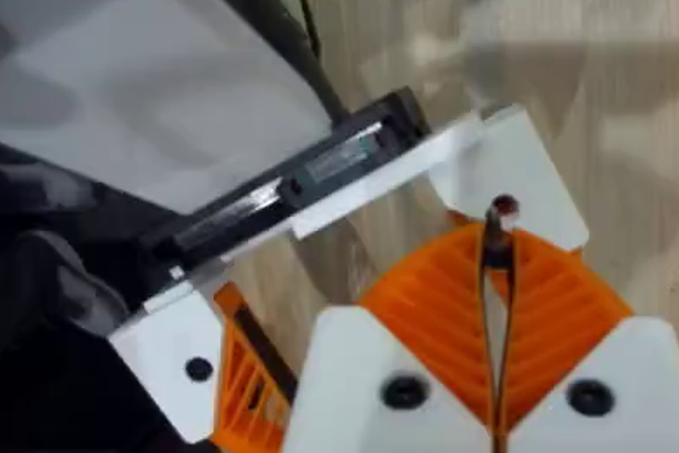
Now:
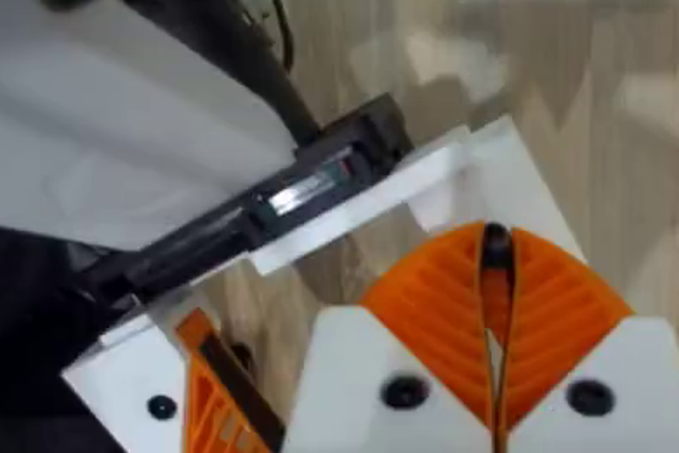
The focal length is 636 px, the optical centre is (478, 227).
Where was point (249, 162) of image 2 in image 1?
[292, 134]
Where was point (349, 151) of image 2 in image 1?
[379, 127]
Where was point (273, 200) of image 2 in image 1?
[312, 169]
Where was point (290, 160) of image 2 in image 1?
[328, 133]
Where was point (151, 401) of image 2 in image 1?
[189, 363]
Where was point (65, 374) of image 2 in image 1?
[111, 339]
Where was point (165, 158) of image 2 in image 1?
[228, 119]
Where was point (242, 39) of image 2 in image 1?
[285, 29]
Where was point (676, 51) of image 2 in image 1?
[662, 63]
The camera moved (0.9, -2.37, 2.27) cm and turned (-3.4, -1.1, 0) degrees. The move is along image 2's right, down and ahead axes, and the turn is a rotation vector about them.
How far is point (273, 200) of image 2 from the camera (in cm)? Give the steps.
Match in image 1: (312, 169)
Lens distortion: small
With the camera's turn undone = (312, 169) rotated by (3.4, 1.1, 0) degrees = (324, 131)
Disparity in y = 131 - 200 = -69 px
Pixels from centre = 131 - 227 = -96 px
Depth = (focal length · move down - pixels from centre · move ahead) / disparity = (636 · (-2.37) - (-96) · 2.27) / (-69) = (-1507.32 - (-217.92)) / (-69) = -1289.4 / (-69) = 18.7 cm
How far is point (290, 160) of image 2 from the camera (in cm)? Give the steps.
Match in image 1: (328, 133)
Lens distortion: small
With the camera's turn undone = (328, 133) rotated by (3.4, 1.1, 0) degrees = (339, 95)
Disparity in y = 95 - 160 = -65 px
Pixels from centre = 95 - 227 = -132 px
Depth = (focal length · move down - pixels from centre · move ahead) / disparity = (636 · (-2.37) - (-132) · 2.27) / (-65) = (-1507.32 - (-299.64)) / (-65) = -1207.68 / (-65) = 18.6 cm
